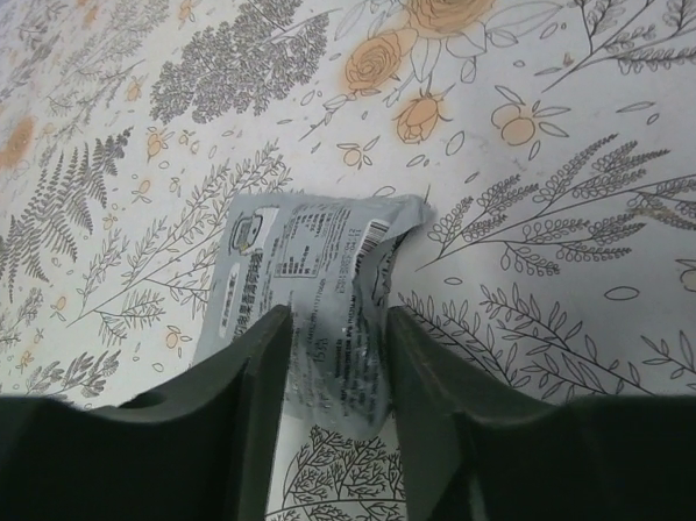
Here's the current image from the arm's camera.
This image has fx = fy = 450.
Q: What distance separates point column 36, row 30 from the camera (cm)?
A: ~42.0 cm
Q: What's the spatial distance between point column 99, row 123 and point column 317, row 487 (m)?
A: ~0.277 m
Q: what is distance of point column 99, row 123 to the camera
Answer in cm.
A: ~30.4 cm
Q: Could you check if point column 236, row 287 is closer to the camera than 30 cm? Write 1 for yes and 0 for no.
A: 1
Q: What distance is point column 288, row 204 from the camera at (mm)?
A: ~181 mm
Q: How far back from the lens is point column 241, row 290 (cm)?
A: ~17.5 cm
